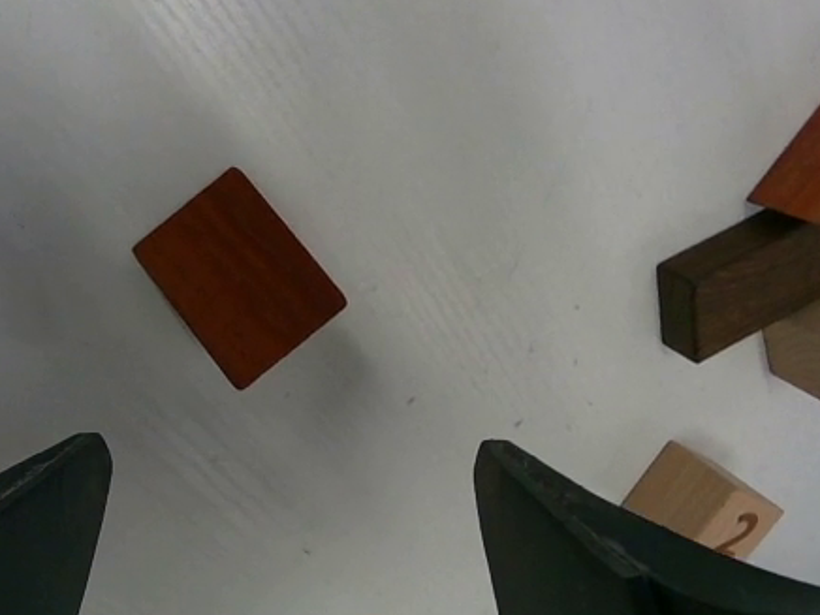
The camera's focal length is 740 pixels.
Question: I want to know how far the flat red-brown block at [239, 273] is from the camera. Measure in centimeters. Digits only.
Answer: 15.3

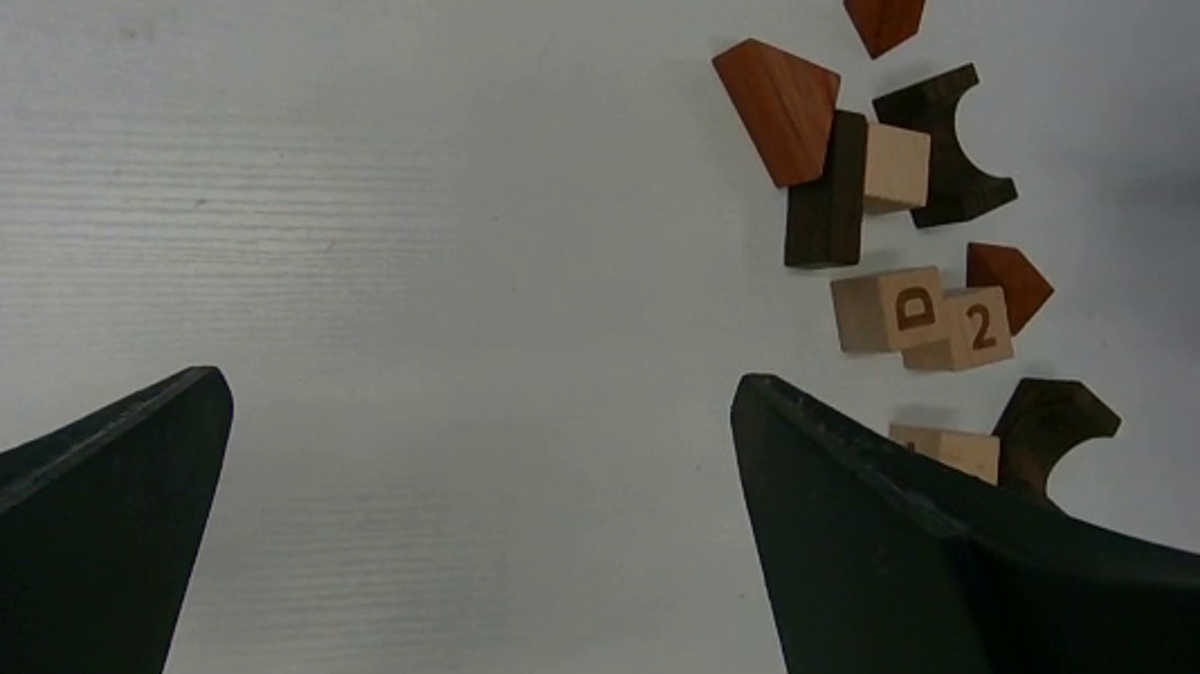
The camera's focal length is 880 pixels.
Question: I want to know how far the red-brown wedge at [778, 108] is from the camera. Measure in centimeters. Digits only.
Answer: 32.9

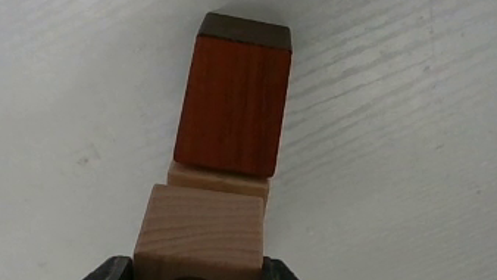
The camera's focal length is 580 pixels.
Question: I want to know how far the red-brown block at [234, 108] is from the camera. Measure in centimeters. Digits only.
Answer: 16.7

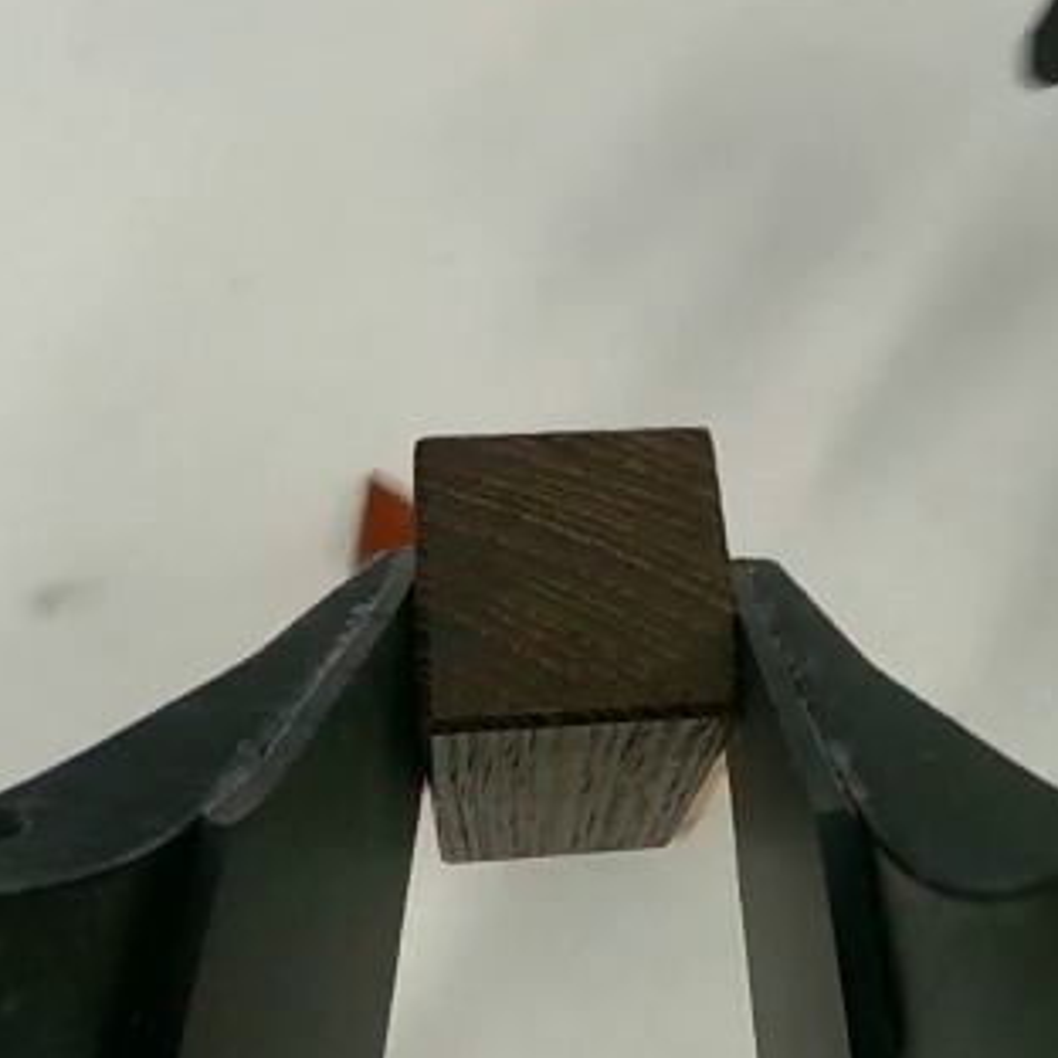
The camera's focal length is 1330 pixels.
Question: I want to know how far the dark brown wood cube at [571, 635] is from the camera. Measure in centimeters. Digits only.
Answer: 12.3

